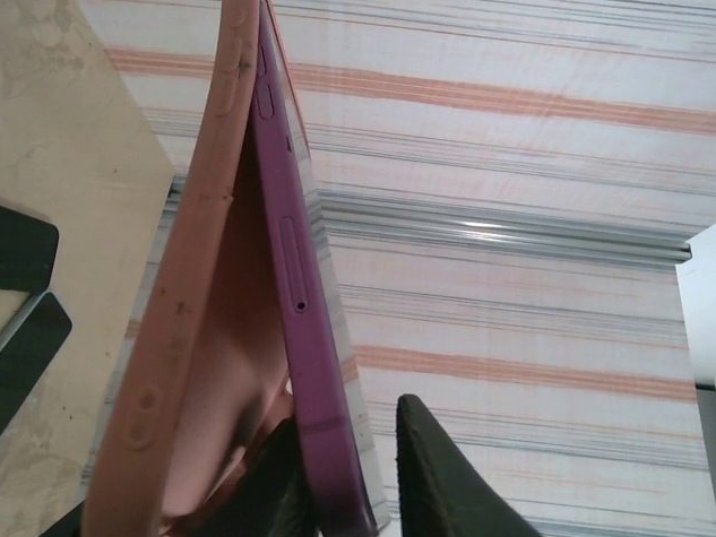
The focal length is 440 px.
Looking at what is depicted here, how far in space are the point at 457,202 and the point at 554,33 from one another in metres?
0.344

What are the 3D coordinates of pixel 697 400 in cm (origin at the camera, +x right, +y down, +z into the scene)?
(57.1, 22.3, 74.2)

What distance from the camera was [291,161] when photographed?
83 mm

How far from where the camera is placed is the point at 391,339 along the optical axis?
2.461 ft

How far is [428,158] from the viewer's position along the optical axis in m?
0.669

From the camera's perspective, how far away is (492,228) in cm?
81.0

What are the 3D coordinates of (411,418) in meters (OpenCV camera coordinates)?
(0.010, 0.028, 0.082)

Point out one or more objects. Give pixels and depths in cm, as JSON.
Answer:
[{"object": "phone", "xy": [293, 293], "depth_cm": 7.5}]

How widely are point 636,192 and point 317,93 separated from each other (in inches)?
20.40

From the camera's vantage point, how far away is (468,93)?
54.3 centimetres

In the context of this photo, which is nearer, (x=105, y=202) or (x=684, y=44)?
(x=684, y=44)

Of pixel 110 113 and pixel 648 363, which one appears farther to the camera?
pixel 648 363

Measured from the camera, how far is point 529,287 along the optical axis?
2.618 feet

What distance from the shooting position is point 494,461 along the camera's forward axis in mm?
689

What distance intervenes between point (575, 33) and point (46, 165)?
1.872ft

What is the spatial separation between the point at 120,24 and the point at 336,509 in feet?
1.956

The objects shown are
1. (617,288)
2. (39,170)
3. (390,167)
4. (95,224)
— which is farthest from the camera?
(617,288)

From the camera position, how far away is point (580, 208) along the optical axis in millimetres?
751
